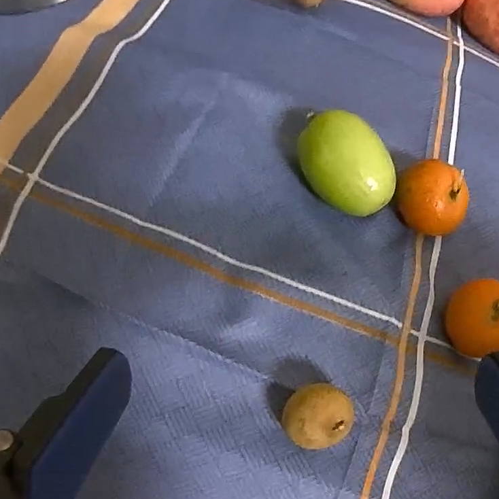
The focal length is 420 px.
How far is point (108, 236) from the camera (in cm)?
17.0
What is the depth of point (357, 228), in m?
0.20
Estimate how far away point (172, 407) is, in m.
0.15
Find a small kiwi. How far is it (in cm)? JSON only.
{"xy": [317, 415], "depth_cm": 14.0}
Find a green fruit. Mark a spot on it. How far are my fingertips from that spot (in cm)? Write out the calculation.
Where the fingertips would meet: at (299, 337), depth ≈ 13.1 cm
Green fruit: at (347, 166), depth ≈ 17.7 cm
Ahead = object depth - fingertip depth = 17.7 - 13.1 = 4.6 cm
Right of the fingertips ≈ 2.1 cm
Down from the fingertips ≈ -6.1 cm
Total distance = √(ahead² + right² + down²) = √(4.6² + 2.1² + (-6.1)²) = 7.9 cm
